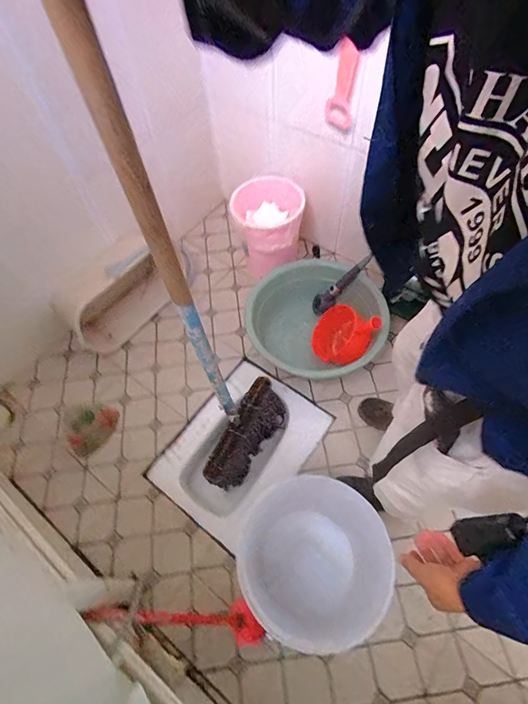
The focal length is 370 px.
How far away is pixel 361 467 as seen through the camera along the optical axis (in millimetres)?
1073

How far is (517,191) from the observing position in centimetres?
17.8

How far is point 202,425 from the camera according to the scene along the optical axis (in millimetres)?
1198

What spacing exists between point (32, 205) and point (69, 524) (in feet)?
2.863

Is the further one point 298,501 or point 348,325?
point 348,325

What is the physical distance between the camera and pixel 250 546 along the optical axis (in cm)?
98.6

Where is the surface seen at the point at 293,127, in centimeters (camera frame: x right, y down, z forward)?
(9.1, -69.9, 114.1)

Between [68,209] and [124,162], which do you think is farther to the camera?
[68,209]

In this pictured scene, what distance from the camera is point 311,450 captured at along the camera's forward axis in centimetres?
112.7

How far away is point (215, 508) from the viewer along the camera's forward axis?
3.551 feet

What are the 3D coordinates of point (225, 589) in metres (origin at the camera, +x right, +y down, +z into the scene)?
(-0.099, 0.603, 0.931)

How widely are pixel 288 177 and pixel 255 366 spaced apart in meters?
0.672

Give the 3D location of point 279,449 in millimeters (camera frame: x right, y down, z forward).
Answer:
(49, 303, 1141)

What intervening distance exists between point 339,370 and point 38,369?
1.050 metres

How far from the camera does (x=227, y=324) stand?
4.637 ft

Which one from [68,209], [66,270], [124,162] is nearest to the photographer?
[124,162]

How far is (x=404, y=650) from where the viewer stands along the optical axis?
868 millimetres

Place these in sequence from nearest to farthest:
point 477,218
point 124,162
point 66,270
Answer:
point 477,218
point 124,162
point 66,270

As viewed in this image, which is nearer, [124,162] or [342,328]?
[124,162]

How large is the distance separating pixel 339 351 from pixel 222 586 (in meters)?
0.717

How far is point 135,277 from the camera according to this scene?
144.2 cm

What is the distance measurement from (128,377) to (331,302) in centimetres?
76.8
